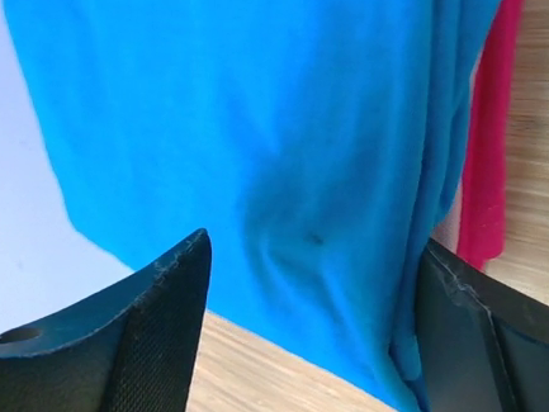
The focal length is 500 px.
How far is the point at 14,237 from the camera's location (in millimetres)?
364

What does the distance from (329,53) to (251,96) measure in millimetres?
32

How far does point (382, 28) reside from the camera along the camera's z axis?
0.115 metres

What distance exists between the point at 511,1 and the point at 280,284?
11.4 centimetres

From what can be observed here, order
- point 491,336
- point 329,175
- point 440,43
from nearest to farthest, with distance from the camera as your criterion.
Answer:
1. point 491,336
2. point 440,43
3. point 329,175

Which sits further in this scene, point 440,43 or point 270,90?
point 270,90

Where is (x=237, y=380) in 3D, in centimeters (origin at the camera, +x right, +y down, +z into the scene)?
(-2.2, 11.0, 32.1)

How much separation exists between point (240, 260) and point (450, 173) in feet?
0.251

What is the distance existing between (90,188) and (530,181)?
0.626 ft

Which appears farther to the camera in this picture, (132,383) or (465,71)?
(465,71)

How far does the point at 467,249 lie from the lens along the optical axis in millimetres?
172

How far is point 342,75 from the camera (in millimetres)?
126

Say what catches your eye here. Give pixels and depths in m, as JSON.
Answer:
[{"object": "pink-red cloth shirt", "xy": [495, 132], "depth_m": 0.157}, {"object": "folded bright blue cloth t-shirt", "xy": [247, 67], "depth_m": 0.149}]

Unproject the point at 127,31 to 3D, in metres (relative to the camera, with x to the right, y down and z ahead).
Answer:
(-0.057, -0.068, 0.196)

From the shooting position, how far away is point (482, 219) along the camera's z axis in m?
0.167

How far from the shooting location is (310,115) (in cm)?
13.5

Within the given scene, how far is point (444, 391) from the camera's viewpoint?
112mm

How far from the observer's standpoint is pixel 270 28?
0.456 feet
